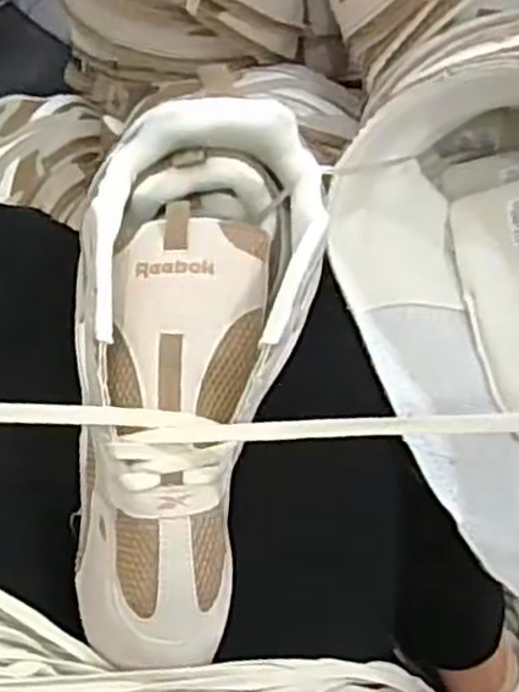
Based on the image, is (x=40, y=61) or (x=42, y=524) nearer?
(x=42, y=524)

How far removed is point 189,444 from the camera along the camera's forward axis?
1.252 ft

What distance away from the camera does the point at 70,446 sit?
412mm

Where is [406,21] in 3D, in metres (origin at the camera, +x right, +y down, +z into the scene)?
(0.079, -0.178, 0.488)

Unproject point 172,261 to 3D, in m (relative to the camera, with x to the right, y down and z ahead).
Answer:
(-0.042, -0.039, 0.397)

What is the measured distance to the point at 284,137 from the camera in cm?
41.2

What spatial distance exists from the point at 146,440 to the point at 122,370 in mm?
36

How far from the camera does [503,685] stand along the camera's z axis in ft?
1.93

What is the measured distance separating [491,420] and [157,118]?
205 mm

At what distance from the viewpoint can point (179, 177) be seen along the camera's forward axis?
42.4cm

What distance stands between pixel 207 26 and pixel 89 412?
0.26 metres

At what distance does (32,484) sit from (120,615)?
0.262ft

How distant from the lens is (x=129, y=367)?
38.8 centimetres

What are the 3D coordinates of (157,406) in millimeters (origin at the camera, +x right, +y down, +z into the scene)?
(-48, 29, 383)

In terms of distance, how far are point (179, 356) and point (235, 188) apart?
9.7 centimetres

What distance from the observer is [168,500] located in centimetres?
37.6

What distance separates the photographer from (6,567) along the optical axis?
1.294 ft

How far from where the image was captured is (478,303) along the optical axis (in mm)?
470

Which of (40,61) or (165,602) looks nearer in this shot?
(165,602)

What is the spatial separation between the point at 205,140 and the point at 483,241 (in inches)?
6.54
